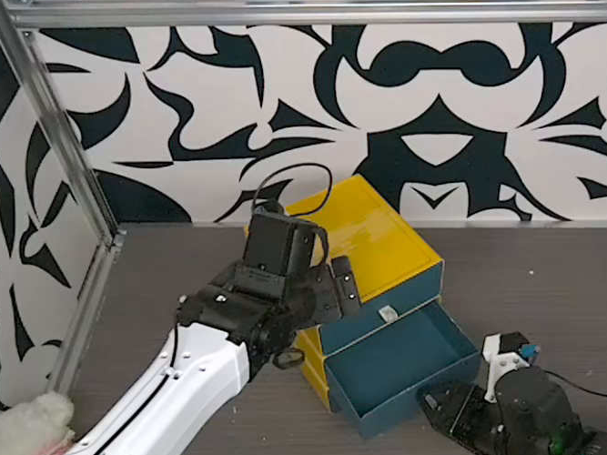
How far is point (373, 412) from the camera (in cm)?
83.4
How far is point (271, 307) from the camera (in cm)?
60.2
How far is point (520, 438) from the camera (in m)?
0.697
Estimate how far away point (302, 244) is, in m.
0.661
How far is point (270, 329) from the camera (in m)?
0.596
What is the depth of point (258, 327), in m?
0.589
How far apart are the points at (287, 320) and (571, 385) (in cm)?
37.4
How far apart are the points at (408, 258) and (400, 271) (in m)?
0.028
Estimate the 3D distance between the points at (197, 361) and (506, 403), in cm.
29.8
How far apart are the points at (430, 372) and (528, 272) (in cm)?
37.9
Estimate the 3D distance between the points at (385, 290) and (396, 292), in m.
0.014
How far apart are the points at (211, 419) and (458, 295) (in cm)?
71.1
